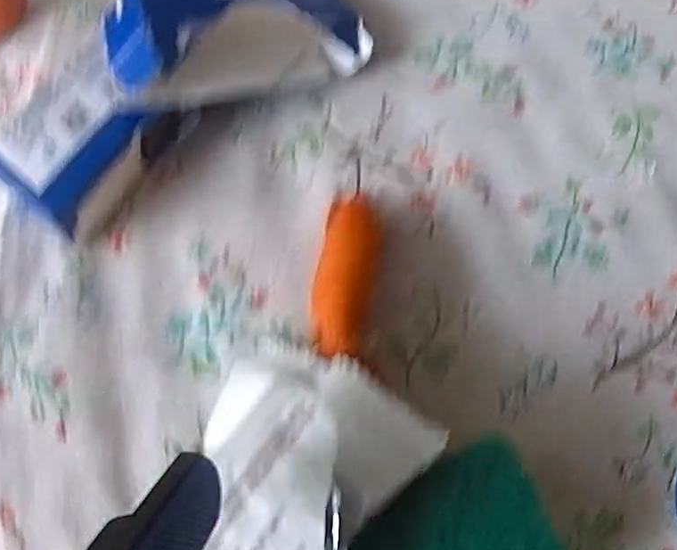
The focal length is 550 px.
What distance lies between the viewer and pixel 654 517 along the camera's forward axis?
145mm

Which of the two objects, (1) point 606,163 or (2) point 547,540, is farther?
(1) point 606,163

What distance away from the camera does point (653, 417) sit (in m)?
0.158

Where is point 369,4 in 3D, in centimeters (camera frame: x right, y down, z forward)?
(1.0, -13.0, 24.1)

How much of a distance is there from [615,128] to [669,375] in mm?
106

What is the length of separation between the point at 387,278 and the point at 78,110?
0.140 meters

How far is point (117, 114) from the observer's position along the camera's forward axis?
0.195 metres

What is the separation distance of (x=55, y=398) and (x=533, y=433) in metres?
0.168

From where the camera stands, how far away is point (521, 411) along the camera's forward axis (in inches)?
6.51

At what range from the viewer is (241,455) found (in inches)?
5.24

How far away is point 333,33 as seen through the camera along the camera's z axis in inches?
8.35

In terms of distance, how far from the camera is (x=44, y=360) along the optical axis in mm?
184

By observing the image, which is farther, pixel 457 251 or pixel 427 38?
pixel 427 38

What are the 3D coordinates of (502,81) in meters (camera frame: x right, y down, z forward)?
(0.067, -0.084, 0.216)

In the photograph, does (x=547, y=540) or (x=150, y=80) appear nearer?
(x=547, y=540)

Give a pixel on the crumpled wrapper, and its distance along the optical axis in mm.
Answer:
[270,511], 123 mm

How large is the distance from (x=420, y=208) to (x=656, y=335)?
9.7 centimetres

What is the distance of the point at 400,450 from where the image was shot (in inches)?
5.05
